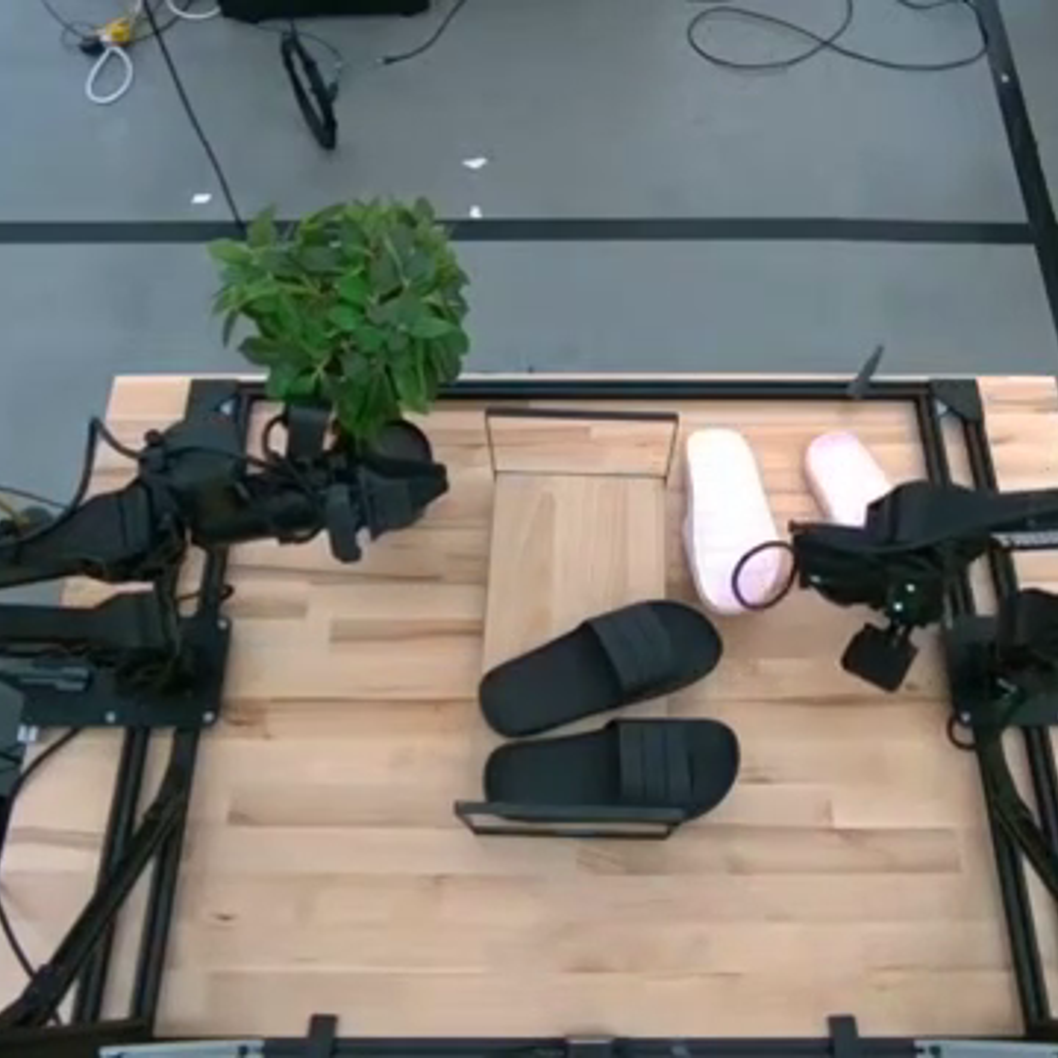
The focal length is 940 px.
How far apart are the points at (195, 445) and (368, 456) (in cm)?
15.8
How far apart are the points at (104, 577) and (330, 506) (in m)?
0.212
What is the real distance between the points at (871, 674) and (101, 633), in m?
0.740
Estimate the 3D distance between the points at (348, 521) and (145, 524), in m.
0.175
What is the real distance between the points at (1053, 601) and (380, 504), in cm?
63.2
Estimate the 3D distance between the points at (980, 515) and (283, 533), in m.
0.571
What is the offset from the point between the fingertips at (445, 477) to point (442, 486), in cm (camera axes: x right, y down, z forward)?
0.1, 0.9, -2.2
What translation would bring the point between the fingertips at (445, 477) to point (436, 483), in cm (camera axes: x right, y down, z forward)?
-0.4, 0.6, -2.5
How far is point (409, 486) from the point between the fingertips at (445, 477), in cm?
4.3
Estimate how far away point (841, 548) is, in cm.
85.2
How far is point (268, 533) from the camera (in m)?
0.776
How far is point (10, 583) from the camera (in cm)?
73.5
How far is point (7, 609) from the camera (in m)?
0.829
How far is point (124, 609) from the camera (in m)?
0.895
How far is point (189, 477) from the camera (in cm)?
68.4
